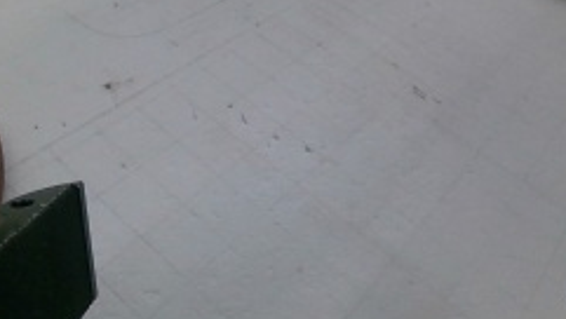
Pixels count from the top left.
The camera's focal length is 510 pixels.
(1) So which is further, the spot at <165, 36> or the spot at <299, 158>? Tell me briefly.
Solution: My answer is the spot at <165, 36>.
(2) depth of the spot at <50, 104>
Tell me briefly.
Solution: 20.8cm.
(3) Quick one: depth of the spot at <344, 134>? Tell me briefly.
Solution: That's 22.8cm.
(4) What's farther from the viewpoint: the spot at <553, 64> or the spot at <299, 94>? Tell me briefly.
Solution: I'd go with the spot at <553, 64>.
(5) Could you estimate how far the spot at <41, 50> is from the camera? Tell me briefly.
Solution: About 22.7cm from the camera.
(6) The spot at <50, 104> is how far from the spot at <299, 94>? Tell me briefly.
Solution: Approximately 10.7cm.
